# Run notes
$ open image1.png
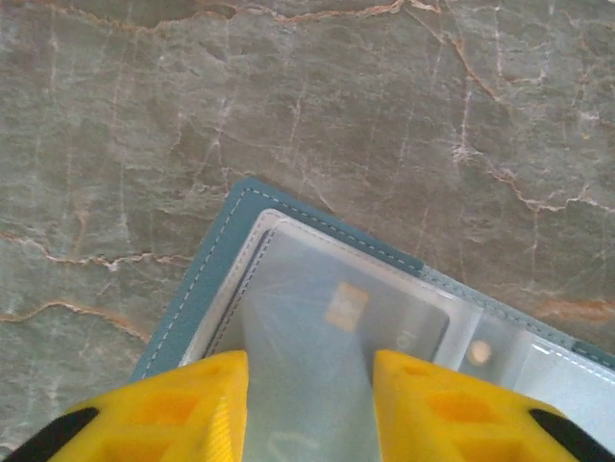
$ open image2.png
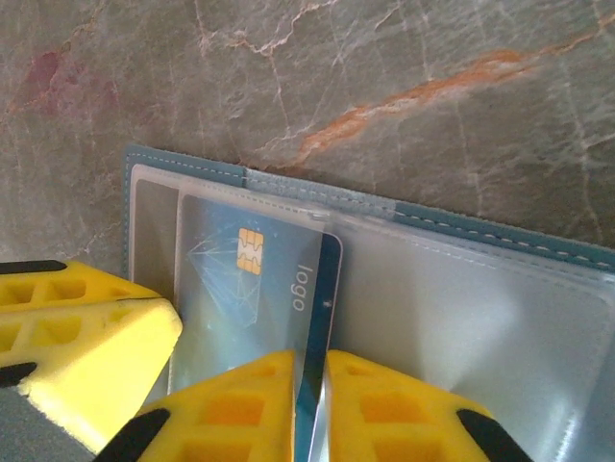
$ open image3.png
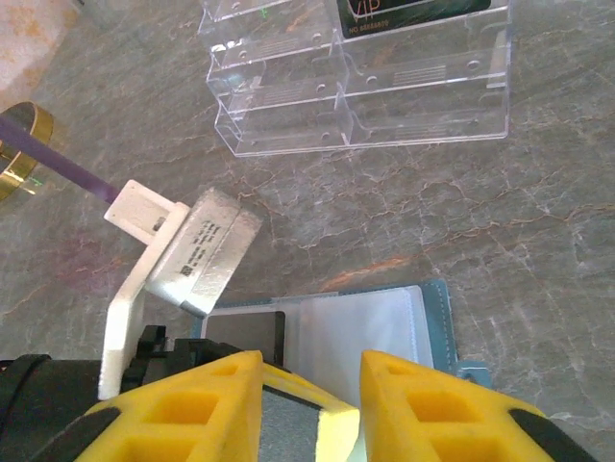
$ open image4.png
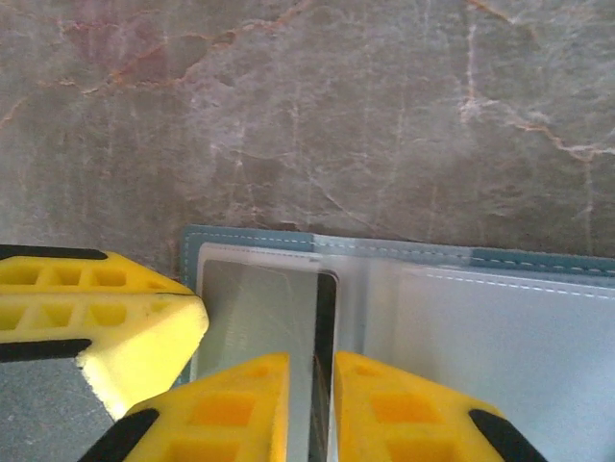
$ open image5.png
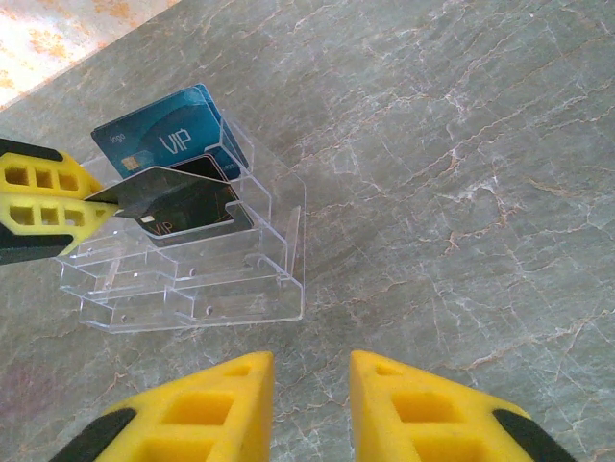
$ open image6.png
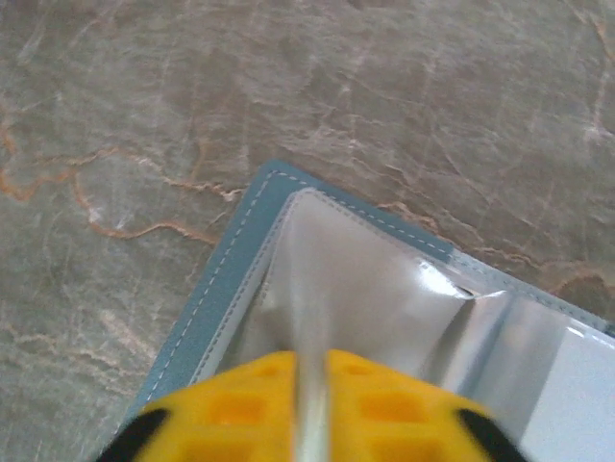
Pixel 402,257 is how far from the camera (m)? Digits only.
0.103
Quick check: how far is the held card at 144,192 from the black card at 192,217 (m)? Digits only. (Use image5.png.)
0.035
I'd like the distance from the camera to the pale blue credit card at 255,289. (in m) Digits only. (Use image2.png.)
0.103
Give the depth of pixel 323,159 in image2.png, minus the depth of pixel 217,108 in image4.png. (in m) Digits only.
-0.039
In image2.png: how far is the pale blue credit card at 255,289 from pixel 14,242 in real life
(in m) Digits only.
0.191
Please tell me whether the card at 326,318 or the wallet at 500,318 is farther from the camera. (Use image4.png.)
card
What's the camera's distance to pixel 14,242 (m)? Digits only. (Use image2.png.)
0.213
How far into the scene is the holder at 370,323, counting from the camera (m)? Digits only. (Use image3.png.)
0.198
